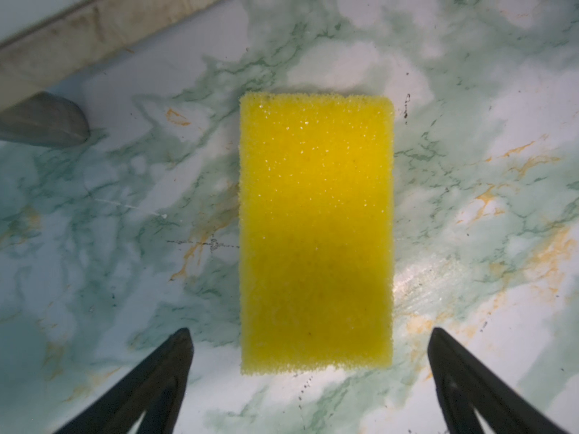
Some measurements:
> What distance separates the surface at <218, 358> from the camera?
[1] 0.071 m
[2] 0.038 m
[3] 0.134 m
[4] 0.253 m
3
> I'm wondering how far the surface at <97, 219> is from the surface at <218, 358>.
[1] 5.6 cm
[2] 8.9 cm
2
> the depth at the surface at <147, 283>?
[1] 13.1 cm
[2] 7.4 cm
1
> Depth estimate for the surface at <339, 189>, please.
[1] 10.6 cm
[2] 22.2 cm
1
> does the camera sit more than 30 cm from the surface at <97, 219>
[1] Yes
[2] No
2
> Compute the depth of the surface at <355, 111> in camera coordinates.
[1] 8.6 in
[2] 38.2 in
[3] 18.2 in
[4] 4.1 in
4
